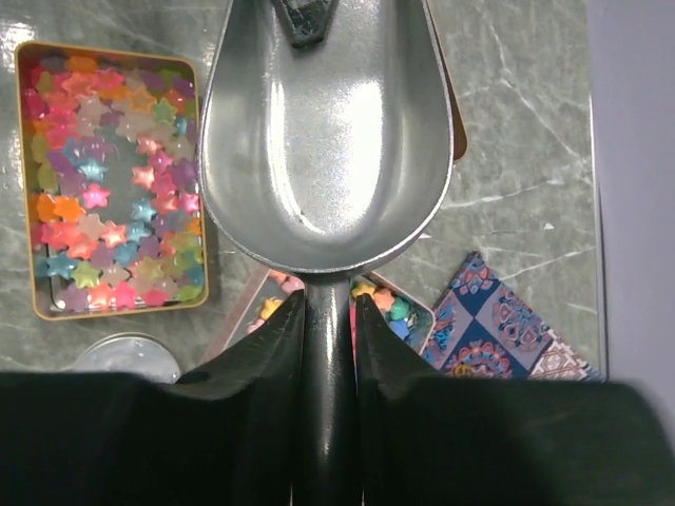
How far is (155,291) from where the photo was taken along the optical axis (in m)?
0.339

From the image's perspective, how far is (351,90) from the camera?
0.154 meters

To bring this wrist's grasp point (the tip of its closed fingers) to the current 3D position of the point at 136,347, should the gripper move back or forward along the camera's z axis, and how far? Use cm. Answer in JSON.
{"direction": "forward", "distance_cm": 18.9}

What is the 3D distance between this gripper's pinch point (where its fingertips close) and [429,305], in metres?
0.333

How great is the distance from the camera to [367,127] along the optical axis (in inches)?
6.01

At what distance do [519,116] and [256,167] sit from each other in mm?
464

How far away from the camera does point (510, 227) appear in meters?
0.509

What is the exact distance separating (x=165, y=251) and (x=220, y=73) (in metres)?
0.242

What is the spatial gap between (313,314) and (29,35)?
35.7 centimetres

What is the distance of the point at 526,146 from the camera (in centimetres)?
51.8

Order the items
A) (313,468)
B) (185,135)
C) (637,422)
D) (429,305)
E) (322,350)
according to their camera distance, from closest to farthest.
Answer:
1. (637,422)
2. (313,468)
3. (322,350)
4. (185,135)
5. (429,305)

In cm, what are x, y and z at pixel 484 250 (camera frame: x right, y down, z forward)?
(16.5, -0.1, 49.4)

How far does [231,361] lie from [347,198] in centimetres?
8.2

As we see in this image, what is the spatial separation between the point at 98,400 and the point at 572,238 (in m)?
0.613

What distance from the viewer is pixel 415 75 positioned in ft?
0.480

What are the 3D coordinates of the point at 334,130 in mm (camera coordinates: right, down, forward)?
(-4, -44, 152)

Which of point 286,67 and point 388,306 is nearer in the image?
point 286,67

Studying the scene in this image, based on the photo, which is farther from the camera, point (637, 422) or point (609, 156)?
point (609, 156)

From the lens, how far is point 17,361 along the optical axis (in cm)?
31.5

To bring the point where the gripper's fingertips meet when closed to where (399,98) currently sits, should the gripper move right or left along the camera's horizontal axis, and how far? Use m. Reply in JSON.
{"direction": "right", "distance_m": 0.025}

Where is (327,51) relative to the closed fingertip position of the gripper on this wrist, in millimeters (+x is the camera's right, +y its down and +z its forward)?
(-2, -94, 6)

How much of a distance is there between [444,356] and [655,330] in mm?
306

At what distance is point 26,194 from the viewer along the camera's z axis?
0.288 metres

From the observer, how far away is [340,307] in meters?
0.120

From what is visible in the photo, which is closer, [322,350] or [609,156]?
[322,350]

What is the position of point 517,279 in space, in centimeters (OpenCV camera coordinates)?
(21.3, 3.6, 51.5)

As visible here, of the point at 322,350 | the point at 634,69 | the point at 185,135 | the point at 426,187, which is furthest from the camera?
the point at 634,69
